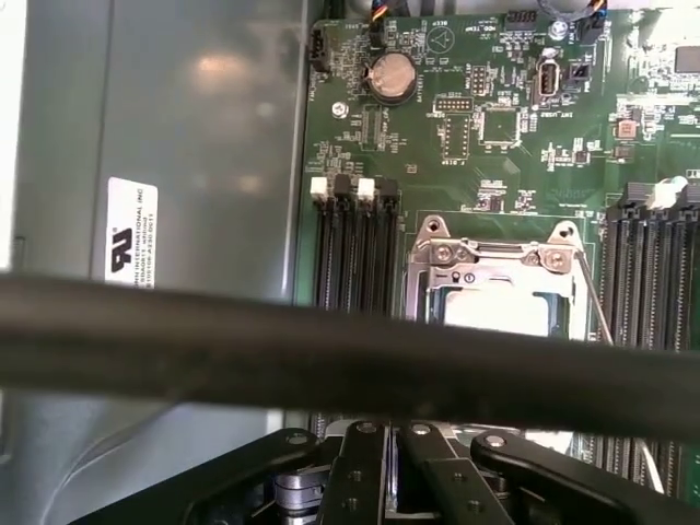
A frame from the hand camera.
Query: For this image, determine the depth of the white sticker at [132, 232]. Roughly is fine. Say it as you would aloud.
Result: nine centimetres
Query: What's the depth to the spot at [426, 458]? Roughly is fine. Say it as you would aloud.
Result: ten centimetres
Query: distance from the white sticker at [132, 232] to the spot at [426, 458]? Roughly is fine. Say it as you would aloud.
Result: eight centimetres
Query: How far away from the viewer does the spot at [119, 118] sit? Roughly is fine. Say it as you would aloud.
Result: nine centimetres
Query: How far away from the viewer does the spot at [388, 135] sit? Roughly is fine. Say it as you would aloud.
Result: twenty centimetres
